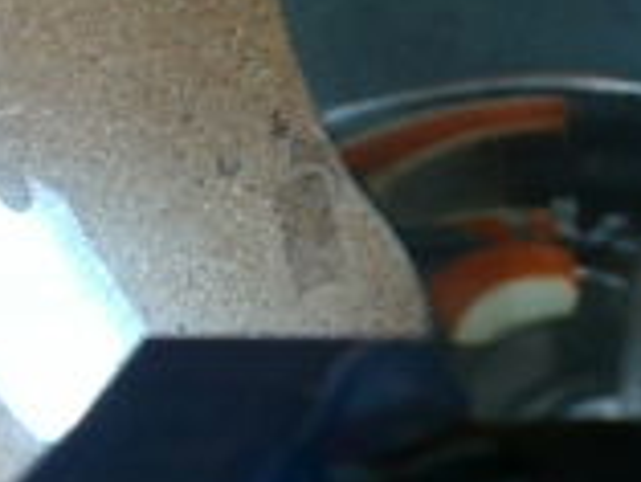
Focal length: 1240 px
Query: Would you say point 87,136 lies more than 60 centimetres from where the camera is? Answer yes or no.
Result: no
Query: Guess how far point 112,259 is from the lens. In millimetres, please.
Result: 258 millimetres
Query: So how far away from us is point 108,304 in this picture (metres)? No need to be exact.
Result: 0.26 metres
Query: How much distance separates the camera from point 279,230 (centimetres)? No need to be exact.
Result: 26 centimetres
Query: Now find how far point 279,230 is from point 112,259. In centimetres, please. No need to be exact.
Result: 3 centimetres
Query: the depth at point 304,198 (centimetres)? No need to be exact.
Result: 25 centimetres
